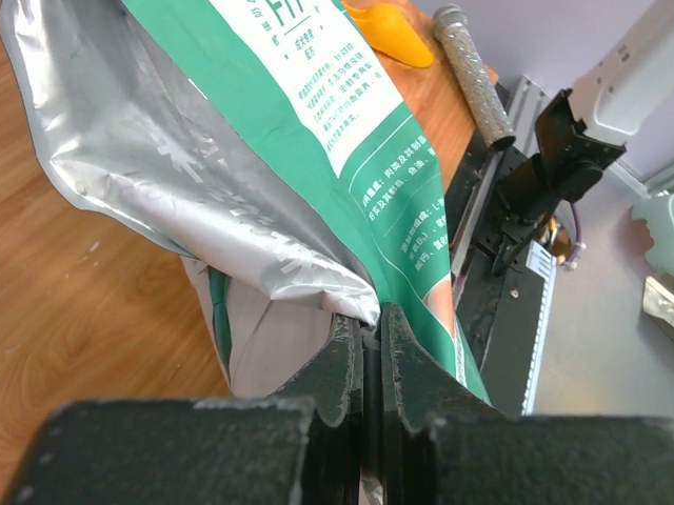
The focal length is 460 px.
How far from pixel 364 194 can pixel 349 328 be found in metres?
0.049

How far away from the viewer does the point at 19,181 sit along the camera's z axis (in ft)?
1.065

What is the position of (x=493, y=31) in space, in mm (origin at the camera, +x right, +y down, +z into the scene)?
(251, -356, 708)

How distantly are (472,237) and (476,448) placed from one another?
480mm

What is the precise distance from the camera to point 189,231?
0.131 meters

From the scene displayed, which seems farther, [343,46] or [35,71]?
[343,46]

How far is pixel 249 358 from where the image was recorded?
0.567ft

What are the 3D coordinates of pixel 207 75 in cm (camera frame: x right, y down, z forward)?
(-3.3, -4.6, 12.1)

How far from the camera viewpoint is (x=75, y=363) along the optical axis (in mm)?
287

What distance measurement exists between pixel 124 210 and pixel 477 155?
51.7 cm

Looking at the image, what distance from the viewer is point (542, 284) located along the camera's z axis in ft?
1.652

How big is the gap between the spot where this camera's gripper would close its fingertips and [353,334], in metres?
0.039

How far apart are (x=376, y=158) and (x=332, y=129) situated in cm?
1.8

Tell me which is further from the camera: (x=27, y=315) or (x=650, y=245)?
(x=650, y=245)

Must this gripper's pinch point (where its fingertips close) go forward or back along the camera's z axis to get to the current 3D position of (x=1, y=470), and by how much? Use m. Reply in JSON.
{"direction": "forward", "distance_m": 0.102}

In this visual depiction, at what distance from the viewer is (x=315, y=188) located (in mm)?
132

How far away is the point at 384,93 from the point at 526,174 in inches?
15.52

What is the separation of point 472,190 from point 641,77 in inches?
8.40

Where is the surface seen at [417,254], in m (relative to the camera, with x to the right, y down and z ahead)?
(0.026, 0.001, 0.145)

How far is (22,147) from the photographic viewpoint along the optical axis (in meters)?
0.336

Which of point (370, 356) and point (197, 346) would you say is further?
point (197, 346)

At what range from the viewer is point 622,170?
73.6cm

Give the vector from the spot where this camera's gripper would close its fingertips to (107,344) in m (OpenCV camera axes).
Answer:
(-0.156, 0.039, 0.150)

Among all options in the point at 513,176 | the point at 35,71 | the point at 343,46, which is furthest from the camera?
the point at 513,176

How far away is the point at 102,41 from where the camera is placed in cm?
12.9

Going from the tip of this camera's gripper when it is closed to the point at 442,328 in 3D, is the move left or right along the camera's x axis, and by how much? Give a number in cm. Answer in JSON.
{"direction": "right", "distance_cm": 2.0}

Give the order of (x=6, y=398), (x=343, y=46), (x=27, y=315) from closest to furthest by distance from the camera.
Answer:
(x=343, y=46) → (x=6, y=398) → (x=27, y=315)
